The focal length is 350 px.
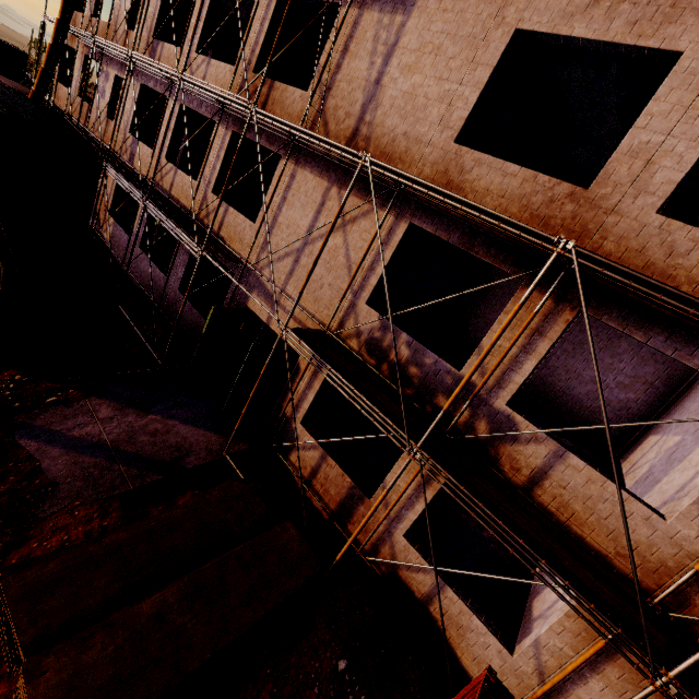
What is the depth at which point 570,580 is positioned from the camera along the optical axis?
16.6ft

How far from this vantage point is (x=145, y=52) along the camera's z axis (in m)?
15.5

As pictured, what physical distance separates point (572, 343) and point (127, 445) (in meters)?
14.7

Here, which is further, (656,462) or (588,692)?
(656,462)

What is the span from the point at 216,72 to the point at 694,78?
532 inches

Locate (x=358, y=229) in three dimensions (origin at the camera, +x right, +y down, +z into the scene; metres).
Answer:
(0.24, -3.06, 8.95)

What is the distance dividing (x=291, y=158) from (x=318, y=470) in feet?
29.7

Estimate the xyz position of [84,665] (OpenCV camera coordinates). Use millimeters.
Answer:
(-3244, 3873, 4281)

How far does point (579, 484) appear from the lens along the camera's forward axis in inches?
246

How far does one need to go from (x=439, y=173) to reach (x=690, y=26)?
4.17 meters

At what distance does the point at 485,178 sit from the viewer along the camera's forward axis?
282 inches

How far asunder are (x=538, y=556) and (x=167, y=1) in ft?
74.9

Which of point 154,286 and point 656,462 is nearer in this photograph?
point 656,462

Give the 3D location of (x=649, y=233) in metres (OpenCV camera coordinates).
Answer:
(4.88, -1.89, 5.69)

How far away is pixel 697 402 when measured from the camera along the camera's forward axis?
31.7 feet

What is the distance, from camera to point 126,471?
7.87 meters

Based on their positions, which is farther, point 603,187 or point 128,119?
point 128,119

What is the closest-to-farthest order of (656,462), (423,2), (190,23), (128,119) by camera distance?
(423,2), (656,462), (190,23), (128,119)

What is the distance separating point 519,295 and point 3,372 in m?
12.0

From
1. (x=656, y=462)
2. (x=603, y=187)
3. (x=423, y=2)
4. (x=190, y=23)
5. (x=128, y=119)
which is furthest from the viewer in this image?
(x=128, y=119)

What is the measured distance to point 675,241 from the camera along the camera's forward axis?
18.1 feet

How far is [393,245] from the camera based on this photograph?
838 centimetres

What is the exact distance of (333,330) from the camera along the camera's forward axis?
9.43 meters
